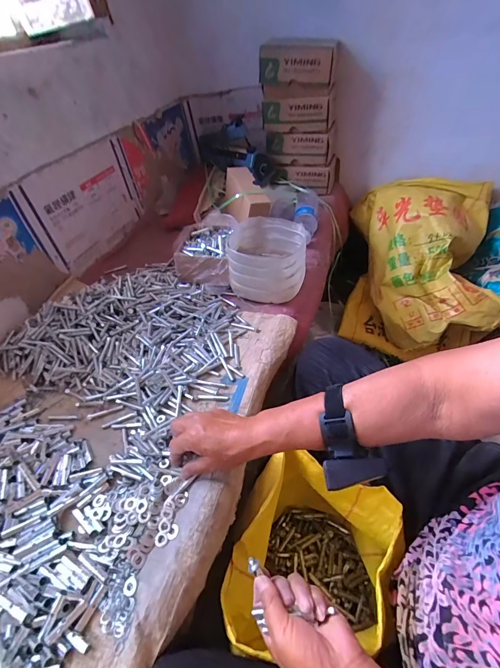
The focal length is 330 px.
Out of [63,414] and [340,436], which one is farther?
[63,414]

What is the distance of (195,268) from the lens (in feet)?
2.282

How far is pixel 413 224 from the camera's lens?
2.862ft

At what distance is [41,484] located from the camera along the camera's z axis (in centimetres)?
44.8

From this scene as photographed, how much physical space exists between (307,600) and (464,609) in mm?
142

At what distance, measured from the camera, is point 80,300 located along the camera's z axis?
2.108ft

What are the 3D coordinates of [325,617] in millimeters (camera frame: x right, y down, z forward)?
(76, 286, 332)

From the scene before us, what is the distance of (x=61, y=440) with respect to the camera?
1.635 ft

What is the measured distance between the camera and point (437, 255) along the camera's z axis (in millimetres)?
837

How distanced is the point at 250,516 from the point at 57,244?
2.257ft

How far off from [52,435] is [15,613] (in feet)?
0.728

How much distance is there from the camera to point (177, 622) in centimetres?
34.9

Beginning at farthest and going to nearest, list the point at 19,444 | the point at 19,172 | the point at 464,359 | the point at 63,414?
the point at 19,172, the point at 63,414, the point at 19,444, the point at 464,359

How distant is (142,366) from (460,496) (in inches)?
19.64

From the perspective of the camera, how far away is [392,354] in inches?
38.13

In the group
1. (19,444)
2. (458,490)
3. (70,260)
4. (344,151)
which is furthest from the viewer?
(344,151)

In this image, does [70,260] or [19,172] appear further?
[70,260]

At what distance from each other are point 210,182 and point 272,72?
30.8 cm

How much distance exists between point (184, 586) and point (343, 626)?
6.69 inches

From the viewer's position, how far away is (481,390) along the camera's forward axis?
28.0 centimetres

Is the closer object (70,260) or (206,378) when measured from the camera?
(206,378)

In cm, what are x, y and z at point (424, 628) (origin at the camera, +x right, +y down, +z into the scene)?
(17.1, 29.0, 32.2)

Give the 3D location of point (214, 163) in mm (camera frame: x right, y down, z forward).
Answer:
(-111, -538, 1037)
